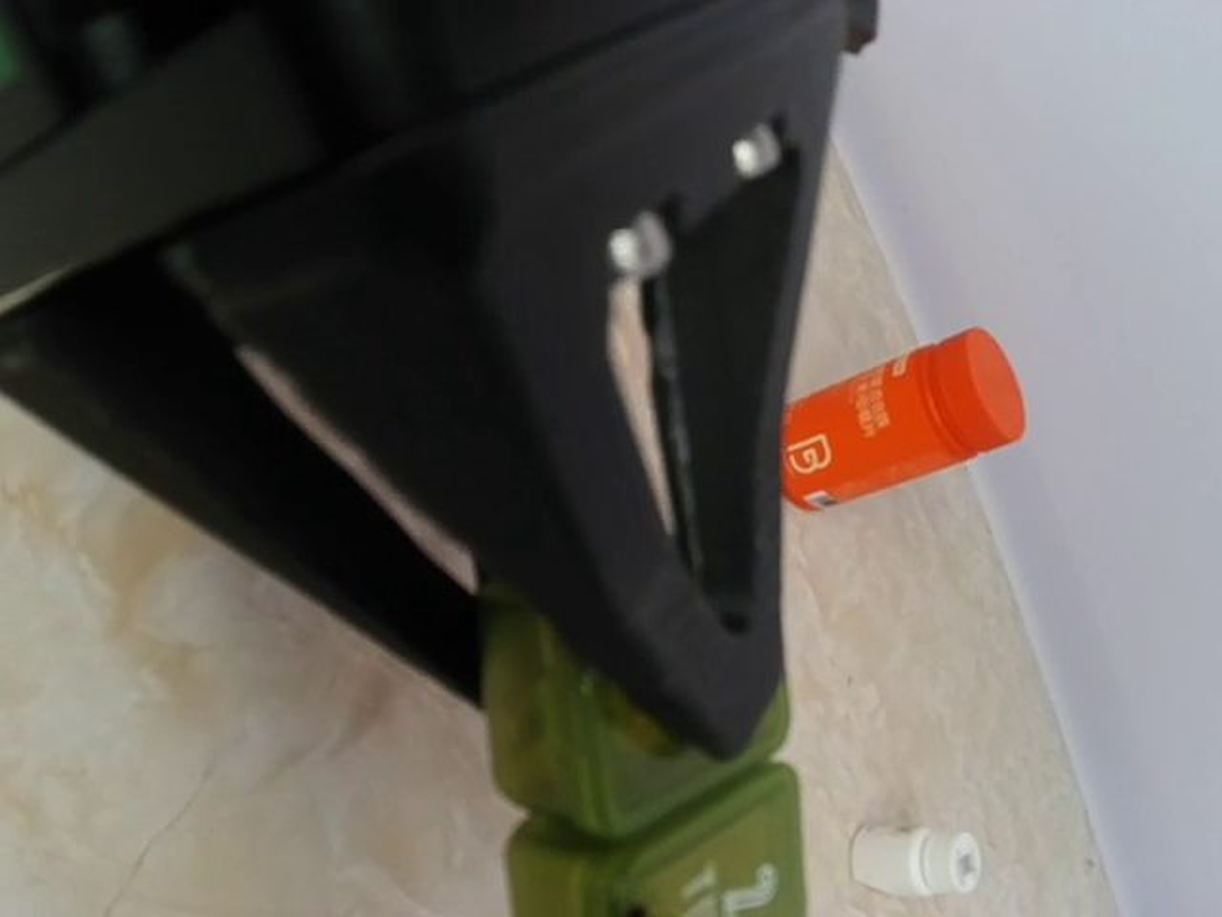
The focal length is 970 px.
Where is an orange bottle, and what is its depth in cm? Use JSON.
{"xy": [940, 405], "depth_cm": 38.2}
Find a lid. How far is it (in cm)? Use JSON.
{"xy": [978, 390], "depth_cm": 37.2}
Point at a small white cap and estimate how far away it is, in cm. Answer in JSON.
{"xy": [905, 864], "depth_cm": 37.6}
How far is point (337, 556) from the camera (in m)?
0.098
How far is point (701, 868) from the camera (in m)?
0.105
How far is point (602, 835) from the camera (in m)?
0.097
